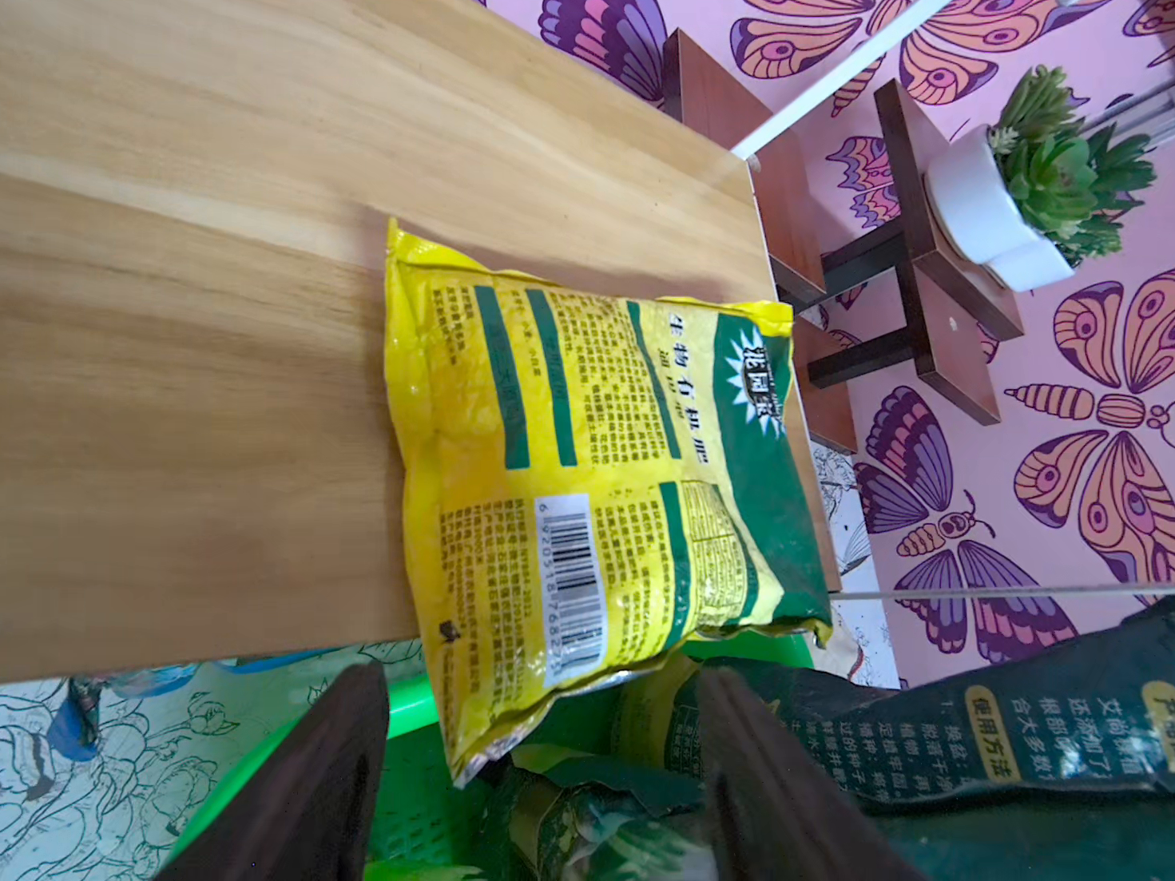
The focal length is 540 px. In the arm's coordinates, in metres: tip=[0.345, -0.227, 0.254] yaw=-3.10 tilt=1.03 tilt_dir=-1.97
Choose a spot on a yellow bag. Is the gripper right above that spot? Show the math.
Yellow bag: pixel (609, 526)
Going straight down, the gripper lands at: (492, 691)
Error right in the picture: about 0.022 m
Error up in the picture: about 0.031 m
Picture right, in the arm's axes = (cos(yaw), sin(yaw)) = (cos(-3.10), sin(-3.10)) = (-0.999, -0.042)
Picture up, in the arm's axes = (-sin(yaw), cos(yaw)) = (0.042, -0.999)
Move = error right * picture right + error up * picture up = 0.022 * (-0.999, -0.042) + 0.031 * (0.042, -0.999) = (-0.021, -0.032) m
New position = tip + move = (0.345, -0.227) + (-0.021, -0.032) = (0.324, -0.259) m
Length of the move = sqrt((-0.021)^2 + (-0.032)^2) = 0.038 m
Lined up (within 0.02 m)? 0.038 >= 0.02, so no
